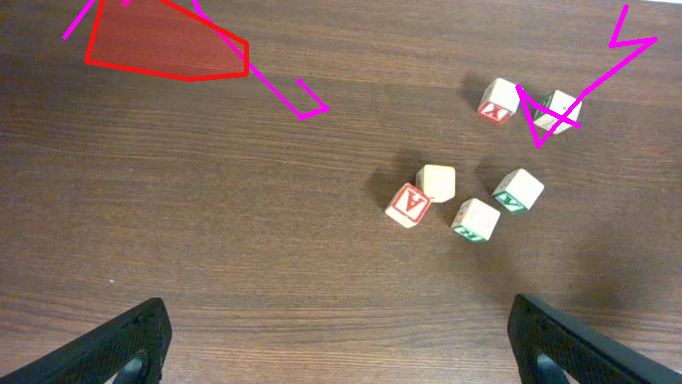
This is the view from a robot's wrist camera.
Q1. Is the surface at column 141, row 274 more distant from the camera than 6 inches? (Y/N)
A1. Y

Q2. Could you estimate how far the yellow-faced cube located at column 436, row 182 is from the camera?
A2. 13.2 inches

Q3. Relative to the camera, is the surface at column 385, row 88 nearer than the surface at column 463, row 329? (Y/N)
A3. N

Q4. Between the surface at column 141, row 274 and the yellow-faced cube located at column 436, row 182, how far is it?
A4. 11.6 inches

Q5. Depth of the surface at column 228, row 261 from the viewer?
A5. 13.1 inches

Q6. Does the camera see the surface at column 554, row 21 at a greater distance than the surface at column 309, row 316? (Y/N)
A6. Y

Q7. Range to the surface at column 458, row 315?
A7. 13.3 inches

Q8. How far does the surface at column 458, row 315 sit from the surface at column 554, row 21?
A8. 14.9 inches

